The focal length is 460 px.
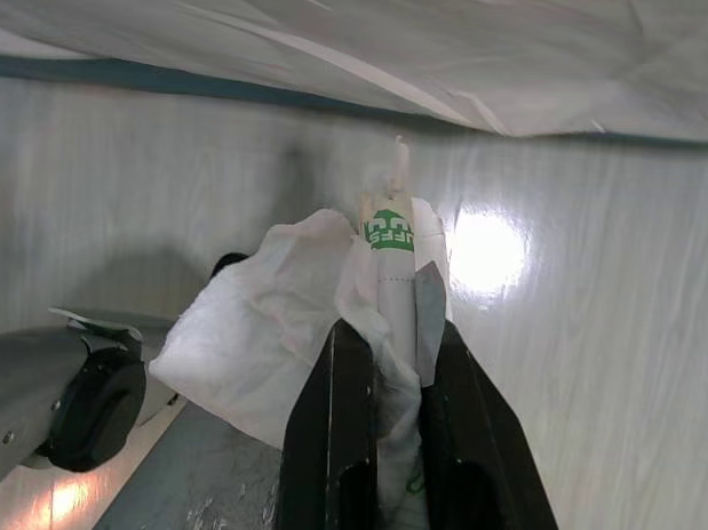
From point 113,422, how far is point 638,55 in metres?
0.38

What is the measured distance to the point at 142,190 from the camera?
0.63m

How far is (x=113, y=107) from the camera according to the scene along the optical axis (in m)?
0.64

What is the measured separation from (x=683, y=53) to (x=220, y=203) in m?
0.52

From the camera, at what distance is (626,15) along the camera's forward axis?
20.7 cm

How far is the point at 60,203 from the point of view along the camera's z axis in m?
0.65

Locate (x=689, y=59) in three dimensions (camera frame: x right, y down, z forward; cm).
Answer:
(16.9, -10.3, 23.3)

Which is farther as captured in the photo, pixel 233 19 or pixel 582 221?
pixel 582 221

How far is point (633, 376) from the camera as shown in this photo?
23.46 inches

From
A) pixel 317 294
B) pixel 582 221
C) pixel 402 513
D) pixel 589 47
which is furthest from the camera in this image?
pixel 582 221

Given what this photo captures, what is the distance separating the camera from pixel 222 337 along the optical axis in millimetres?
131

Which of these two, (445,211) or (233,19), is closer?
(233,19)

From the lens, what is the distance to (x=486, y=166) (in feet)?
1.94

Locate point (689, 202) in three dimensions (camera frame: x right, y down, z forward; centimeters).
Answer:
(41.8, -7.8, 57.7)

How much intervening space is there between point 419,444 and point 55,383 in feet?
0.92

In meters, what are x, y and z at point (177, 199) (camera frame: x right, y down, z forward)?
(-0.241, -0.090, 0.628)

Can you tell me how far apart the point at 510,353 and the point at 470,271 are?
12.1 centimetres

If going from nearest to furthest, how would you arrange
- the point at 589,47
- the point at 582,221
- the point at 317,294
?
1. the point at 317,294
2. the point at 589,47
3. the point at 582,221

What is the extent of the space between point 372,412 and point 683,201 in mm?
659

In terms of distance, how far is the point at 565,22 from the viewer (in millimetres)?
218

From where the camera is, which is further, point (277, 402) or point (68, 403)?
point (68, 403)

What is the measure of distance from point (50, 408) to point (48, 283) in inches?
18.37

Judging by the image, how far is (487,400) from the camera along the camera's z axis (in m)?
0.07
